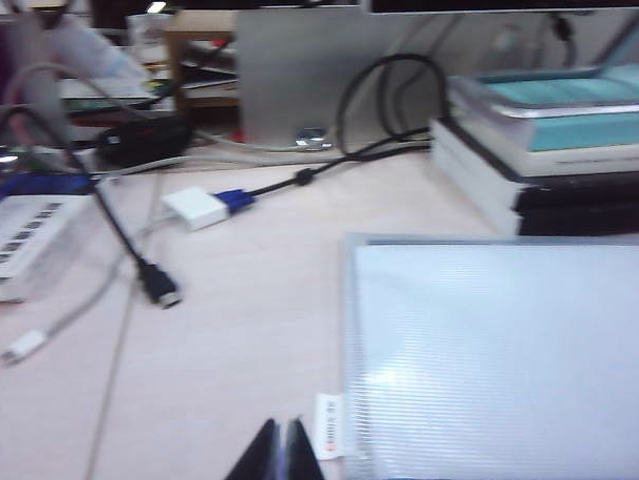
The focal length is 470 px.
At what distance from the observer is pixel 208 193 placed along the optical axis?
1.570 ft

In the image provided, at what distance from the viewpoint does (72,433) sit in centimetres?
26.0

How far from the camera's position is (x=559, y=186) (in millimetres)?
416

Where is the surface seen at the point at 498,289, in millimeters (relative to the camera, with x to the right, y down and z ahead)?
(138, 38, 363)

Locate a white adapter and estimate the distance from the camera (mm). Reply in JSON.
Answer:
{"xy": [196, 207], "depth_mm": 456}

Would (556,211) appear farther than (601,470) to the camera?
Yes

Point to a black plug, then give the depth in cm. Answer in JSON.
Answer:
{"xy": [158, 289], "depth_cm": 35.3}

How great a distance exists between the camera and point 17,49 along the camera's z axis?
499 millimetres

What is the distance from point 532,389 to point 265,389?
159mm

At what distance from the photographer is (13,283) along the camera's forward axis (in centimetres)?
34.9

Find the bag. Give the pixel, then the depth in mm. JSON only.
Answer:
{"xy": [499, 359], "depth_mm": 301}

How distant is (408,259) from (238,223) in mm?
166

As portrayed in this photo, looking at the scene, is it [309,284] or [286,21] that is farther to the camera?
[286,21]

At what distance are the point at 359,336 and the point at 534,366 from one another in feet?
0.366

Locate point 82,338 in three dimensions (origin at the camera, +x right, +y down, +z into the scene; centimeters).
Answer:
(-15.8, 6.6, 32.3)

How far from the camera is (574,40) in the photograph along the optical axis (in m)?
0.546

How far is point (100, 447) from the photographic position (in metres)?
0.252

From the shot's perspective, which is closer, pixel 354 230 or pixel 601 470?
pixel 601 470

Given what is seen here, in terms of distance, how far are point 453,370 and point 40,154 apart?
48.2cm

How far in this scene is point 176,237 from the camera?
43.4 cm
